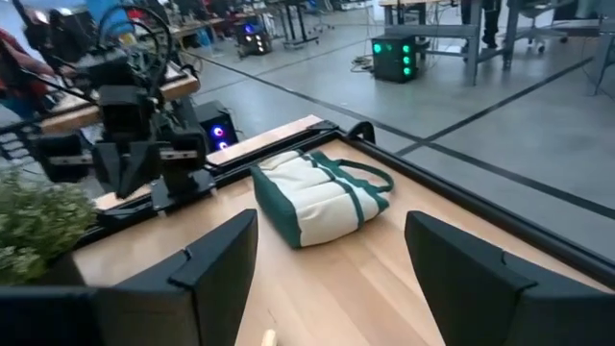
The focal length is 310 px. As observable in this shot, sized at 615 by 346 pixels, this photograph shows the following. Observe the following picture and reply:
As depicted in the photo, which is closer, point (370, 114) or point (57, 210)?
point (57, 210)

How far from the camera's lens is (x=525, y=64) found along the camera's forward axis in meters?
3.336

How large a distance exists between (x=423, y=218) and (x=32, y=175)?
0.500 meters

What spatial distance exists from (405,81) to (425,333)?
369.4 centimetres

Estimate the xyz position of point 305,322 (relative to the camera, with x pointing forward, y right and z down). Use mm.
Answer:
(359, -1, 175)

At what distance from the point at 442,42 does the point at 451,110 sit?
1355 mm

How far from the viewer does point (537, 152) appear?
196.9 cm

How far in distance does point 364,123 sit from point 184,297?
2.225 feet

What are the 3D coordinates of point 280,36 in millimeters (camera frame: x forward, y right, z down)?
(6142, -514, -2664)

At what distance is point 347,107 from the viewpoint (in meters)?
3.306

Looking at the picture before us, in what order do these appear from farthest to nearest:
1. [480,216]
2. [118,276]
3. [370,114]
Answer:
[370,114] → [118,276] → [480,216]

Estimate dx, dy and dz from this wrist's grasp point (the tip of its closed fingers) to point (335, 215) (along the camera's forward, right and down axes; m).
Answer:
(0.326, 0.031, 0.044)

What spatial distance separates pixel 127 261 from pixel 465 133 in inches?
95.67

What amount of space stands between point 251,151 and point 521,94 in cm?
293.4

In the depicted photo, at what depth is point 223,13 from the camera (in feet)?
17.952

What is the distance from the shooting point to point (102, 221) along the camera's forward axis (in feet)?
1.902

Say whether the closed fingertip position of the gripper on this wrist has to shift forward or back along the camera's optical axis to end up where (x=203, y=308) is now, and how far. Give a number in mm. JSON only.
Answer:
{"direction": "back", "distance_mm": 46}

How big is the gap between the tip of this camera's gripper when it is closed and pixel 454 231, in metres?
0.038

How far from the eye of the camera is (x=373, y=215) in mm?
458

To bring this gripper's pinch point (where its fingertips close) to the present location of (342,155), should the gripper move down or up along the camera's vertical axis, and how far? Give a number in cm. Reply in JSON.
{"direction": "up", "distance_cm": 5.3}

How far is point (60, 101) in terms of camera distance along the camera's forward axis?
6.028 feet

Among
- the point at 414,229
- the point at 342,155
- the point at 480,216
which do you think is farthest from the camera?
the point at 342,155

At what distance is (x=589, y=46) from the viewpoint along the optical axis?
3.408m

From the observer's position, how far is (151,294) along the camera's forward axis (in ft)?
0.150

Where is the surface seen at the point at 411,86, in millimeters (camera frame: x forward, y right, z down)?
(3472, 1178, -949)

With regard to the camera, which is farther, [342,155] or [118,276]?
[342,155]
